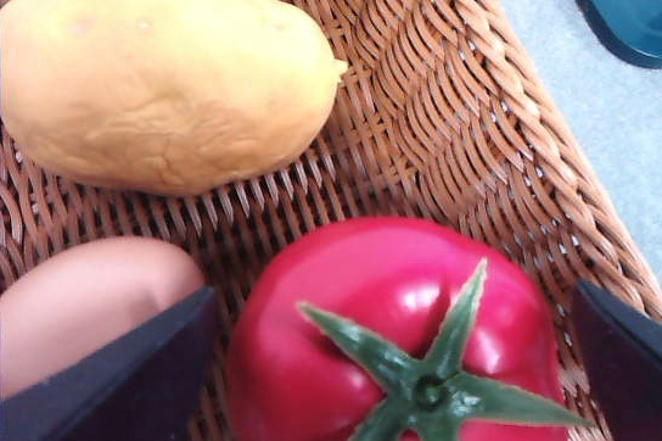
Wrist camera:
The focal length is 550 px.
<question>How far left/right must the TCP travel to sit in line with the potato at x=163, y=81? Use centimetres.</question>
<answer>left 6.1cm</answer>
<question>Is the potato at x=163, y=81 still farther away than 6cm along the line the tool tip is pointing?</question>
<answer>no</answer>
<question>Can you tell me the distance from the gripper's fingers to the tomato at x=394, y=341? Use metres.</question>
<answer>0.011m</answer>
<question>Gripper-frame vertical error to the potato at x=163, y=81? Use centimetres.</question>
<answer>up 4.2cm</answer>
